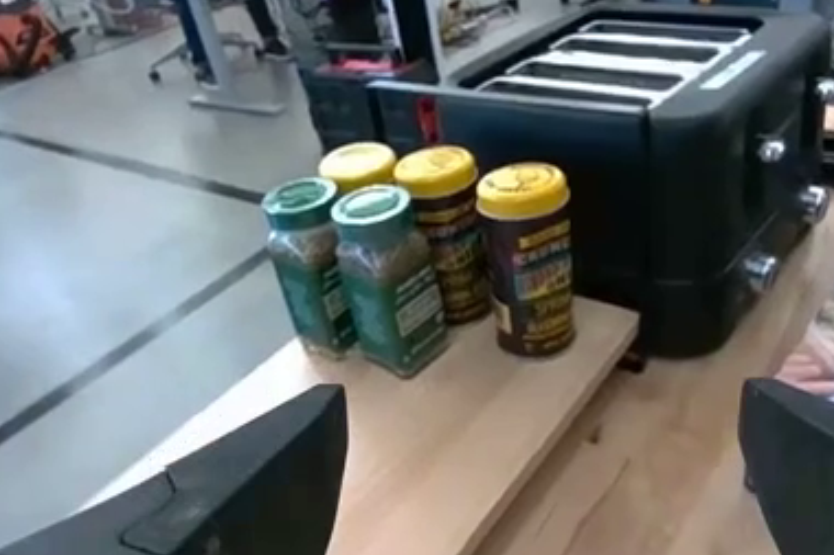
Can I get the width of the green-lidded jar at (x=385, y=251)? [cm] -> 5.2 cm.
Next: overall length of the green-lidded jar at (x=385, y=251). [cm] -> 11.6 cm.
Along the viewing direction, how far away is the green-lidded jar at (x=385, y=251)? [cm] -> 39.0 cm.
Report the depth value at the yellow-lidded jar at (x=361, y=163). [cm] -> 43.8 cm.
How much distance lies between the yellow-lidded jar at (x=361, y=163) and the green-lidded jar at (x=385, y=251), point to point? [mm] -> 77 mm.
